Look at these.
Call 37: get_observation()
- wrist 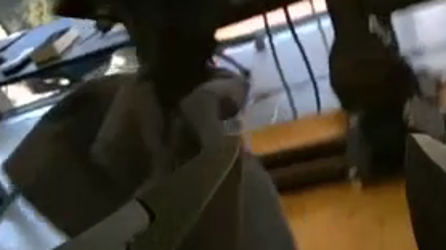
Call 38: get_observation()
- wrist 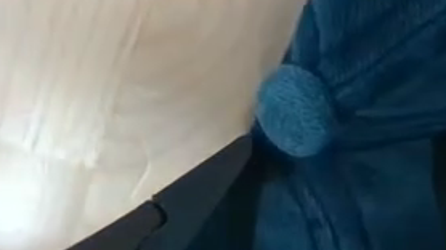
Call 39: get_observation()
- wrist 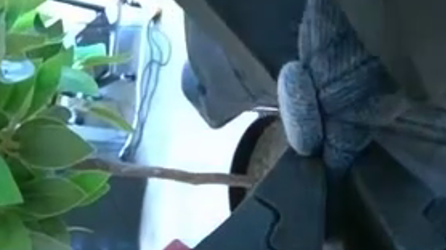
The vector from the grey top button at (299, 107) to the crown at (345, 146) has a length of 1 cm.
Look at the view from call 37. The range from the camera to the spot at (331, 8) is 53 cm.
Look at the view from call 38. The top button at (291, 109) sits 10 cm from the camera.
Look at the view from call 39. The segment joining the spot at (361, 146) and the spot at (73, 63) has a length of 21 cm.
